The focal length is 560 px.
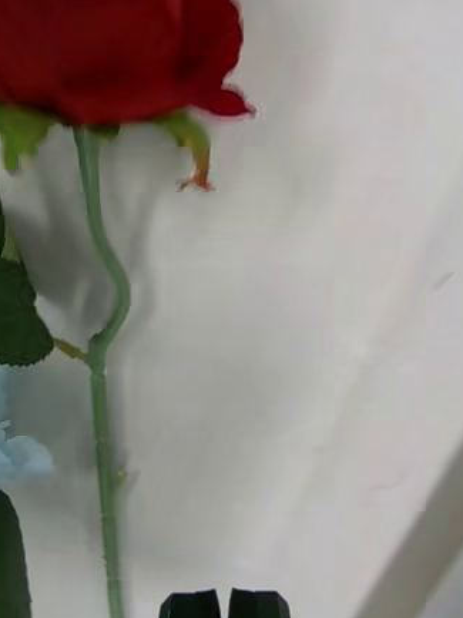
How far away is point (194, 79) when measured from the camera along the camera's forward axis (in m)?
0.13

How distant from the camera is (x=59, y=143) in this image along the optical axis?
0.18 m

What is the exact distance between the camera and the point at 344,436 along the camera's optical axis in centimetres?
19.9

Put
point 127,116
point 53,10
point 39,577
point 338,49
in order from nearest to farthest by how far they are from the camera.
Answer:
point 53,10 < point 127,116 < point 338,49 < point 39,577

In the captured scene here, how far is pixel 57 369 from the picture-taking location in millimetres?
208

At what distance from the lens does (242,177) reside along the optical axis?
18.0 cm

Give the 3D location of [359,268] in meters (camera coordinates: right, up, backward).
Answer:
(0.041, 0.013, -0.182)

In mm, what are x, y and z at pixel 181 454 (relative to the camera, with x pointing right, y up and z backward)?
(-19, -56, -210)

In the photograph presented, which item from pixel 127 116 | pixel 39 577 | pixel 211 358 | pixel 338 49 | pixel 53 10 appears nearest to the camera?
pixel 53 10

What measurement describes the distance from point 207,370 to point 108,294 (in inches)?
1.74

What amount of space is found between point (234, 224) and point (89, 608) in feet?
0.59

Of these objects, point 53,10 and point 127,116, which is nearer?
point 53,10

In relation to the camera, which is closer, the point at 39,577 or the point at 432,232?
the point at 432,232

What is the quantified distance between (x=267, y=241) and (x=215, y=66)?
0.210 ft

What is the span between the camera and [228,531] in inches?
8.54

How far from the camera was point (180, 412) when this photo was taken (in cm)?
20.6

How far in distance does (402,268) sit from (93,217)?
103 mm

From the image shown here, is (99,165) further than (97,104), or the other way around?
(99,165)

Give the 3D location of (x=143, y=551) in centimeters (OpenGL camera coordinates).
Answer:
(-3.6, -10.0, -22.6)

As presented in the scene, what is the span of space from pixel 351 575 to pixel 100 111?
189 millimetres

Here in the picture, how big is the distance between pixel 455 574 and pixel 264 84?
187 mm

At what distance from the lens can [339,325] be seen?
7.41 inches

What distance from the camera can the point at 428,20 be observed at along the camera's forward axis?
16.1cm
